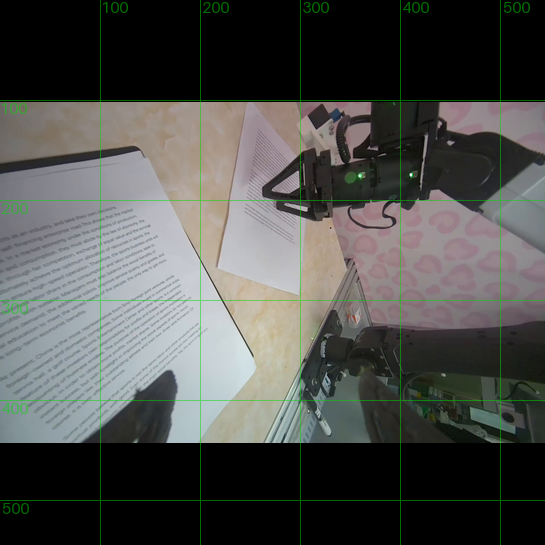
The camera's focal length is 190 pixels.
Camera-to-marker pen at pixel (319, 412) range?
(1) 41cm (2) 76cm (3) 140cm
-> (1)
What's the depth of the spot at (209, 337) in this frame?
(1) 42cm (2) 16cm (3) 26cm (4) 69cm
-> (3)
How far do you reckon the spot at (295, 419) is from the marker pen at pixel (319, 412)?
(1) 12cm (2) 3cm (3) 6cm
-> (3)
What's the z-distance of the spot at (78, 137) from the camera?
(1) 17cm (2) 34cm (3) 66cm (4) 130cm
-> (1)
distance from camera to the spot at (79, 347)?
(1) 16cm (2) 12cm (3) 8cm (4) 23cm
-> (1)
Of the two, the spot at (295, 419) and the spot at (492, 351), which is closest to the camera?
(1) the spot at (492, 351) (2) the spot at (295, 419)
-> (1)
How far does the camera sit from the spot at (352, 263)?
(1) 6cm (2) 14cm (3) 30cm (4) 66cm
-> (4)
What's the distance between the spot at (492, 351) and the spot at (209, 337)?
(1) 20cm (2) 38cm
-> (2)
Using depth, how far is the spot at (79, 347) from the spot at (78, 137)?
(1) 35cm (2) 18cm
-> (2)
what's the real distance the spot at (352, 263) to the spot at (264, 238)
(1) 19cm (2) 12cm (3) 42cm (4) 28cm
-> (3)
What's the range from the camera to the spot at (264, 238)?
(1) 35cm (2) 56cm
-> (1)
